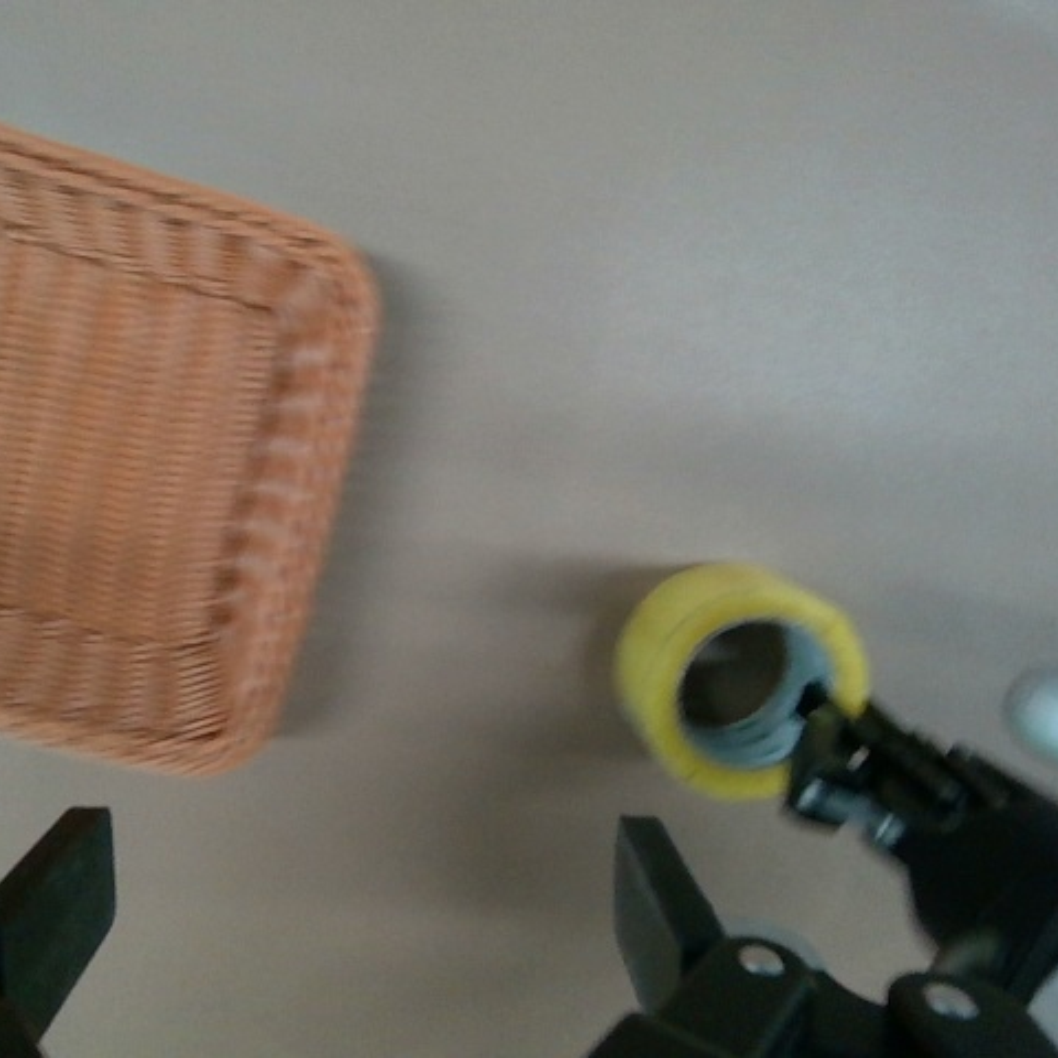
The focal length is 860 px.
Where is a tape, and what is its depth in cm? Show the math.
Location: (728, 748)
Edges: (656, 754), (811, 595)
Size in the image = sqrt((811 - 656)^2 + (754 - 595)^2) = 222 px
Actual size: about 10.5 cm
Depth = focal length * actual size / size in the image = 860 * 10.5 / 222 = 40.7 cm
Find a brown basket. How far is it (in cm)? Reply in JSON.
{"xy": [31, 384], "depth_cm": 39.8}
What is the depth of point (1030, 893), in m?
0.270
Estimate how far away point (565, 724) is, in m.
0.461
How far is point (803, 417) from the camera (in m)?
0.433
